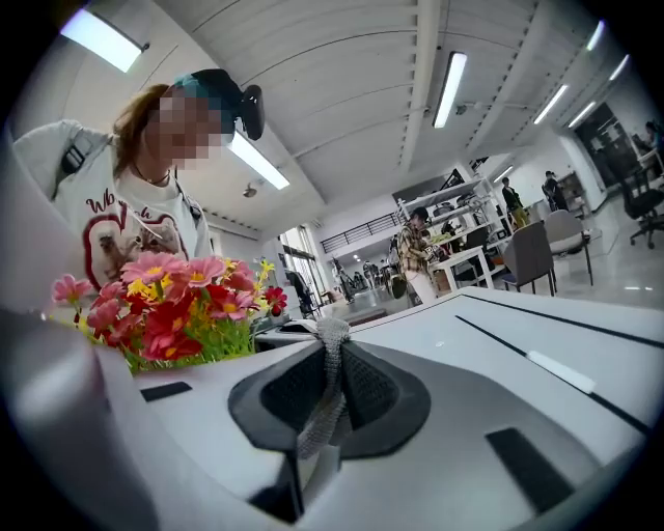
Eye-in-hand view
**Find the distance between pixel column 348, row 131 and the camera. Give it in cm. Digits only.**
188.1

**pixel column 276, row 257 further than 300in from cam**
No

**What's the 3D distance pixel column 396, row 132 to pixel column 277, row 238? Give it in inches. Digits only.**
170.2

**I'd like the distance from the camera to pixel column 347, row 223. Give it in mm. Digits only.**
5421

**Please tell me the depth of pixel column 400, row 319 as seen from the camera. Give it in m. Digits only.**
0.364

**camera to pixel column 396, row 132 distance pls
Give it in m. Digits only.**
2.083

